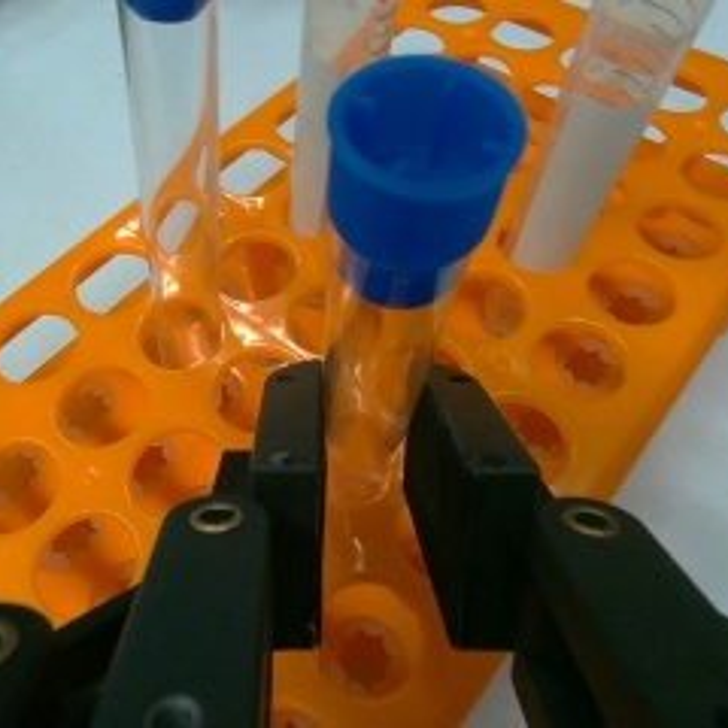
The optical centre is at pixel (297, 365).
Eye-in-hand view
Where is the blue-capped tube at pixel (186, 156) located with respect to the camera? Answer as x, y, z in m, with axes x right, y down, z forward.
=> (-0.018, -0.034, 0.107)
